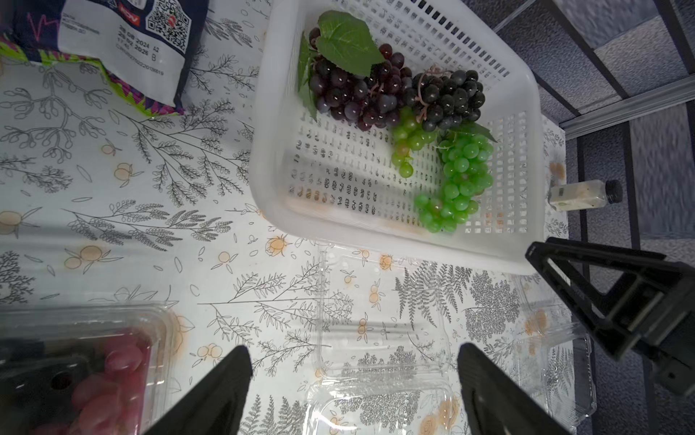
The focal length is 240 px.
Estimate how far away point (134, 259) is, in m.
0.196
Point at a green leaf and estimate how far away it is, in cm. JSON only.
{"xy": [346, 46], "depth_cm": 24.3}
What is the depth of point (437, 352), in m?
0.342
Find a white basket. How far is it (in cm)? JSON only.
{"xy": [329, 189], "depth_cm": 28.1}
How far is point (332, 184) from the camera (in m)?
0.285
